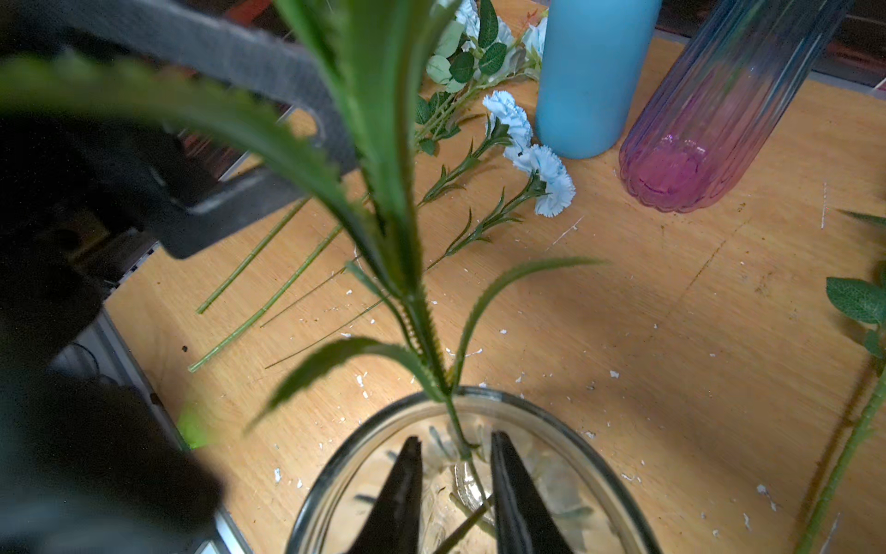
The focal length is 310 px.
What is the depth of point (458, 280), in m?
0.333
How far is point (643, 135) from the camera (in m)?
0.284
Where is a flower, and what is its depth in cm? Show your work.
Location: (536, 158)
Endpoints: (531, 146), (560, 212)
Size in the image = √((560 − 531)² + (212 − 146)²) = 72 px
Real size ≈ 6.8 cm
Depth = focal length × real size / size in the image = 310 × 6.8 / 72 = 29.3 cm
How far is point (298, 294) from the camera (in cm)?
36.3
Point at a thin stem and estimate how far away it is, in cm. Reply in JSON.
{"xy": [238, 331], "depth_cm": 35.7}
